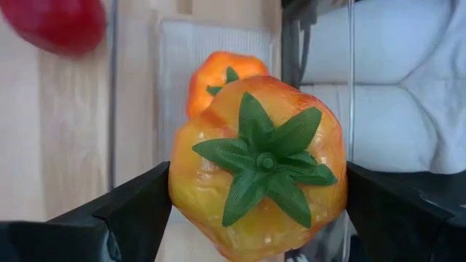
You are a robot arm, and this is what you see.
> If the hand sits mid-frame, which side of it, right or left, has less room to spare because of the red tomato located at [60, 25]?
left
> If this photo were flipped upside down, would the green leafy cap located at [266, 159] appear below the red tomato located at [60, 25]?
no
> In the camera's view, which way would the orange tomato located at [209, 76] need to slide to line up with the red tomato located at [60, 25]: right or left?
left
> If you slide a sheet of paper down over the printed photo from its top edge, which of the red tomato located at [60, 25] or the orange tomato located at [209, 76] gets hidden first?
the red tomato
